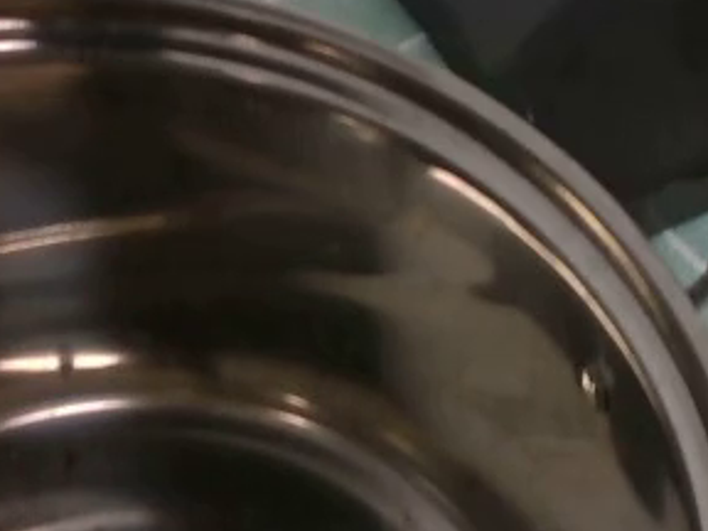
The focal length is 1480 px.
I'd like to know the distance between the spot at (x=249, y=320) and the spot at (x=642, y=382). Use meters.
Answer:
roughly 0.118 meters
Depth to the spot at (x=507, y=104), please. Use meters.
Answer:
roughly 0.458 meters
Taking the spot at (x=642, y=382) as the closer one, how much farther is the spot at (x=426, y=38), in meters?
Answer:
roughly 0.228 meters
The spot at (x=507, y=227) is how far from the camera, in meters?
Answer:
roughly 0.275 meters
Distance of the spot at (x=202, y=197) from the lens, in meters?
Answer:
roughly 0.320 meters
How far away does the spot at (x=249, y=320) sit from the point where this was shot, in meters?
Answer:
roughly 0.342 meters
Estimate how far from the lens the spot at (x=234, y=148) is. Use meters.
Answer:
roughly 0.308 meters
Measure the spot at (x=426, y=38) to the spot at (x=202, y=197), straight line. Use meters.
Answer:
roughly 0.176 meters
